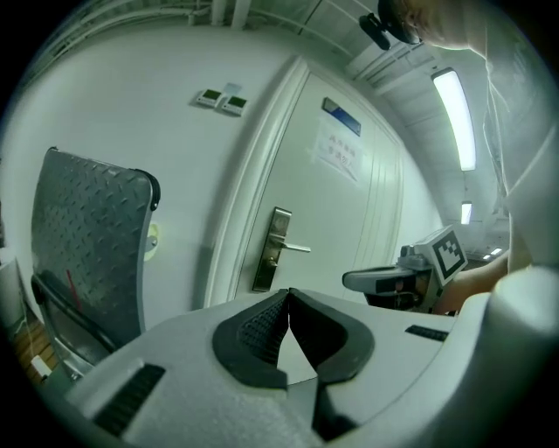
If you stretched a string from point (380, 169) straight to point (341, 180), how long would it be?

39.9 centimetres

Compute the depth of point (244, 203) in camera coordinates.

43.5 centimetres

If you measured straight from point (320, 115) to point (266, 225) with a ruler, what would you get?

61.1 centimetres

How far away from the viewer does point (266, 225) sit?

48.4 centimetres

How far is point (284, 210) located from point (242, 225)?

16.5 centimetres

